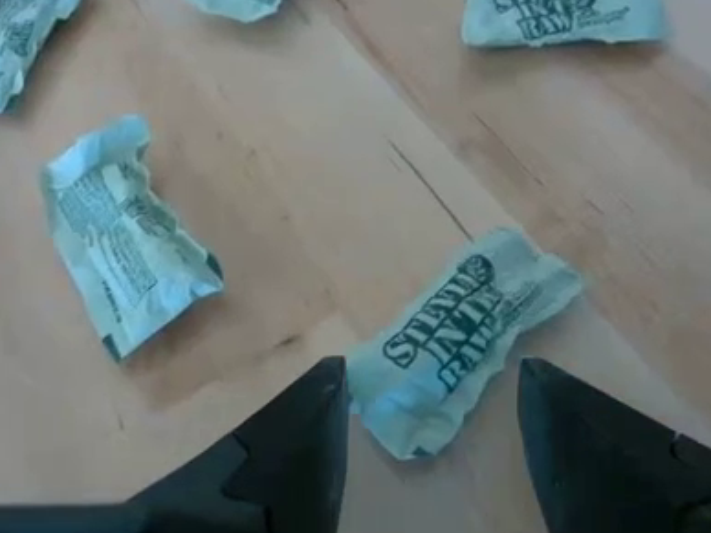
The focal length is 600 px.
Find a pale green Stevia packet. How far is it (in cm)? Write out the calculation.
Pixel: (142, 266)
Edges: (66, 266), (172, 212)
Apparent size = √((172 - 66)² + (266 - 212)²) = 119 px
Physical size ≈ 2.7 cm
Distance = focal length × physical size / apparent size = 600 × 2.7 / 119 = 13.6 cm
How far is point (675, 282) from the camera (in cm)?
12.8
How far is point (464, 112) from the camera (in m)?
0.154
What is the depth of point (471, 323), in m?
0.116
